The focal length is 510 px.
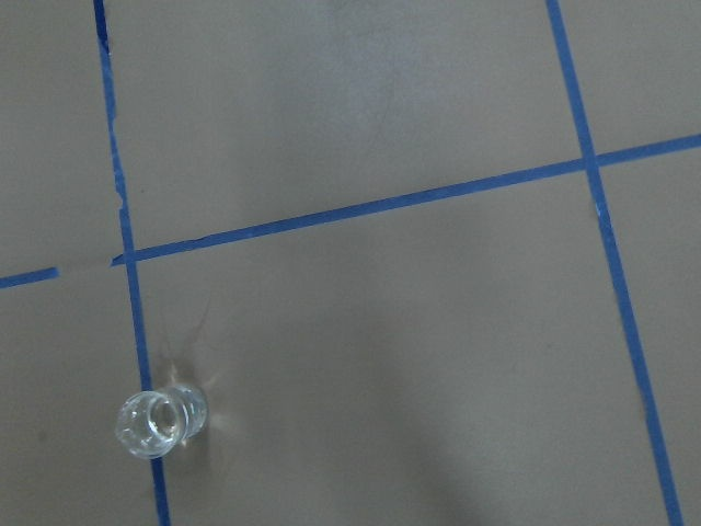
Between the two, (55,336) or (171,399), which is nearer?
(171,399)

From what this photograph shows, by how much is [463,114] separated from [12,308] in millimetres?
440

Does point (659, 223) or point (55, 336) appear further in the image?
point (55, 336)

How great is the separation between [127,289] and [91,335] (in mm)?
53

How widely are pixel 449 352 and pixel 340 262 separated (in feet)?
0.382

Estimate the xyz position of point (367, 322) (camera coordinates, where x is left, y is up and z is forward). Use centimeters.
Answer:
(-1.3, -5.1, 42.1)

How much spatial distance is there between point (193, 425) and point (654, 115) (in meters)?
0.456

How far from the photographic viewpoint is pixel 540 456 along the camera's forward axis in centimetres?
39.5

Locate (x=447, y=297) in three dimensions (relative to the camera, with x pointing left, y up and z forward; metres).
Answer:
(-0.078, -0.030, 0.414)

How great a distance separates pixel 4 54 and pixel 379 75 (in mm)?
366

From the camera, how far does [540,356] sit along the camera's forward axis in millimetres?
401

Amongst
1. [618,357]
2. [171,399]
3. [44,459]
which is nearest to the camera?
[618,357]

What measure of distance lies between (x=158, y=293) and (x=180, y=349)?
0.174ft

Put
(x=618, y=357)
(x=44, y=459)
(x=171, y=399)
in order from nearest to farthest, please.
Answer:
(x=618, y=357) → (x=171, y=399) → (x=44, y=459)

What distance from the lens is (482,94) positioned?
42.4 centimetres

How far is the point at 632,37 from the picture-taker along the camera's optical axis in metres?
0.412

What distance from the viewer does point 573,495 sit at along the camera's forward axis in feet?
1.276

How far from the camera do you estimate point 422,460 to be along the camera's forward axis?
1.332 feet

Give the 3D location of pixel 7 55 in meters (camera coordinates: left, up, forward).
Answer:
(0.334, 0.199, 0.487)

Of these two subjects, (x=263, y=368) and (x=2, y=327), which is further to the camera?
(x=2, y=327)

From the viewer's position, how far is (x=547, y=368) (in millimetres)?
399

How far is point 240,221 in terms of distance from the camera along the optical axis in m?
0.443

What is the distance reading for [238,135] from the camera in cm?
45.0
